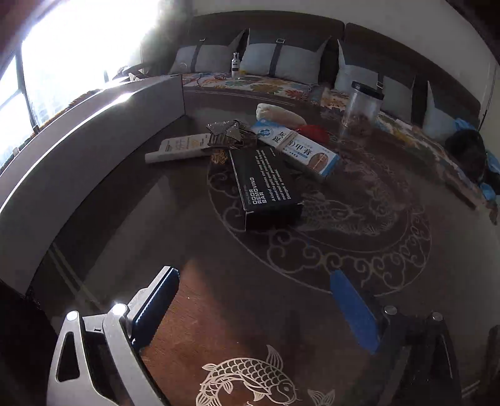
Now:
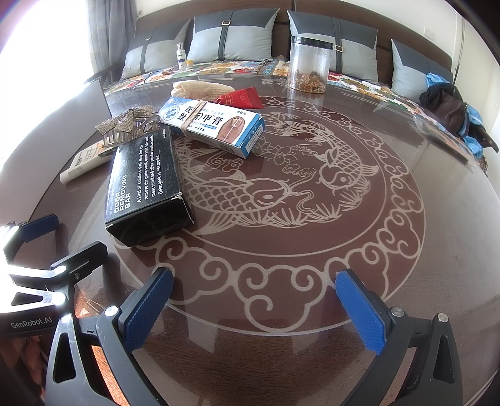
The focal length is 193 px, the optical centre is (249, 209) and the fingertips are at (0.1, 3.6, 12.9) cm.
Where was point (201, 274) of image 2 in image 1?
[303, 255]
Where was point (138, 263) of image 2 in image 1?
[253, 242]
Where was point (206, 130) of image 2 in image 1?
[298, 157]
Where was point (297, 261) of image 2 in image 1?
[357, 255]
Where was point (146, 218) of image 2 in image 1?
[275, 213]
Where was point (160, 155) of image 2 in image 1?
[278, 170]
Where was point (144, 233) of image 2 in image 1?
[265, 222]
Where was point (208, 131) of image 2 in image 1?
[301, 158]
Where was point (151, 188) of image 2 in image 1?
[280, 193]
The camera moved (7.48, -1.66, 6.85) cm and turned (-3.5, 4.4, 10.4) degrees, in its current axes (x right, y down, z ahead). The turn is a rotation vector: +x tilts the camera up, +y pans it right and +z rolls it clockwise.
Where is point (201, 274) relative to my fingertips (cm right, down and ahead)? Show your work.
In image 1: (303, 255)
Lens distortion: too large to triangulate
Depth: about 11.4 cm
Right of the camera: about -3.0 cm
Down from the camera: about 4.1 cm
Offset = (right, down, depth) - fingertips = (-3.0, 4.1, 11.4) - (0.1, 3.6, 12.9) = (-3.1, 0.5, -1.5) cm
Would the fingertips close on that exact spot? maybe
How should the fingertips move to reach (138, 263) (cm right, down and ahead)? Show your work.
In image 1: (253, 242)
Lens distortion: too large to triangulate
Depth: about 11.7 cm
Right of the camera: about -7.9 cm
Down from the camera: about 3.8 cm
Offset = (right, down, depth) - fingertips = (-7.9, 3.8, 11.7) - (0.1, 3.6, 12.9) = (-8.0, 0.2, -1.2) cm
Would the fingertips close on that exact spot? no
